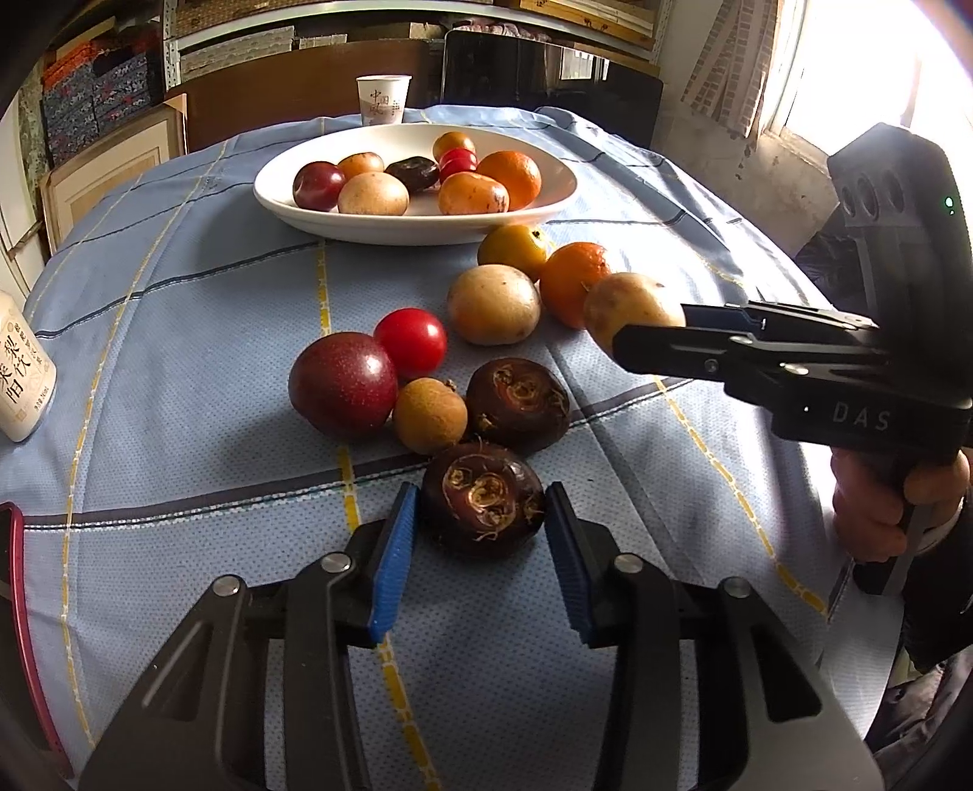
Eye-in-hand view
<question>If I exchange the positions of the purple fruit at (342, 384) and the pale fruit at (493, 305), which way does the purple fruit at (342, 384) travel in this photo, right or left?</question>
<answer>right</answer>
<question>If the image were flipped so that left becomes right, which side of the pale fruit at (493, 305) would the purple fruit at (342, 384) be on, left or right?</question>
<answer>right</answer>
